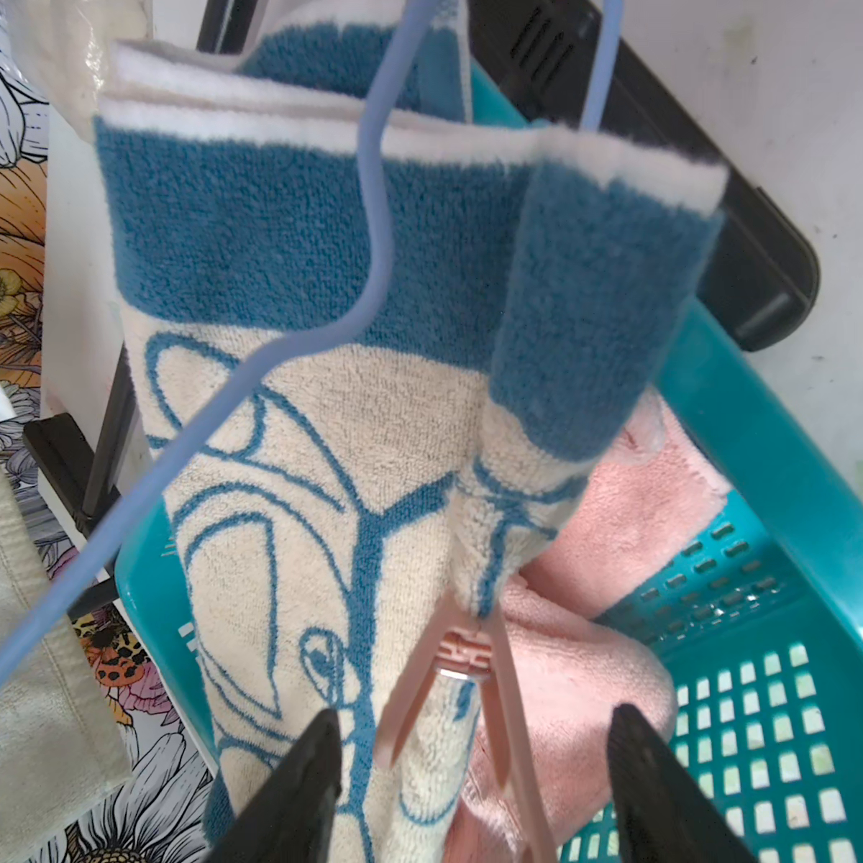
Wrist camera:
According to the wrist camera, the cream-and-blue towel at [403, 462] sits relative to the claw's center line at 1.9cm up.
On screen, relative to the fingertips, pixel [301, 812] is lower.
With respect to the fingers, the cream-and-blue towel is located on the left.
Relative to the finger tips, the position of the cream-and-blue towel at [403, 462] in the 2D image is higher.
